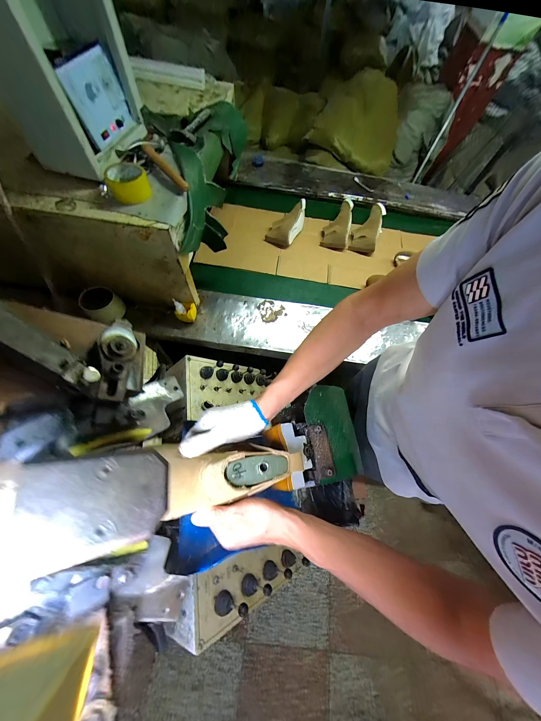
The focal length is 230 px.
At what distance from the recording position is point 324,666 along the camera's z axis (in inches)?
40.30

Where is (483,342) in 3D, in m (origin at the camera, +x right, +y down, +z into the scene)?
(0.195, -0.017, 0.209)

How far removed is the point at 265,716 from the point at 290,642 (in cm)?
22.8

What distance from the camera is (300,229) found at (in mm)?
1140

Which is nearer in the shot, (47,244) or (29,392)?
(29,392)

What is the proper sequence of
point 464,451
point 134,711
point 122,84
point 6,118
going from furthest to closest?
1. point 134,711
2. point 122,84
3. point 6,118
4. point 464,451

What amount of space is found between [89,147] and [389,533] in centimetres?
192.8

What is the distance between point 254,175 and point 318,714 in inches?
98.54

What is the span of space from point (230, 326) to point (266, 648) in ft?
4.707

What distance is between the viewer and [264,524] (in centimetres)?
32.1

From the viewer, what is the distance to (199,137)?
2.412 ft

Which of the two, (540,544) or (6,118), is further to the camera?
(6,118)

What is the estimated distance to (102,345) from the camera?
0.299 m

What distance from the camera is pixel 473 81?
145.2 cm

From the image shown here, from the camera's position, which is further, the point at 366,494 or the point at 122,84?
the point at 366,494

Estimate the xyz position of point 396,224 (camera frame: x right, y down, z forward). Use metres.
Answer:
(0.653, -0.706, 1.190)

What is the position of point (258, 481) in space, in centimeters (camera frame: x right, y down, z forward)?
(-1.6, 16.5, 31.3)

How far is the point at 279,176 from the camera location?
4.458 ft

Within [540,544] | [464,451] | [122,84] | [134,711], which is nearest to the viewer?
[540,544]

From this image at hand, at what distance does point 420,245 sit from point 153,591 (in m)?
1.479

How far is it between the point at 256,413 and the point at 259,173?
4.712 ft

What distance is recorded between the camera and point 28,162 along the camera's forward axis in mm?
600

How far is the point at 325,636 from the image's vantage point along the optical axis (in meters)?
1.061
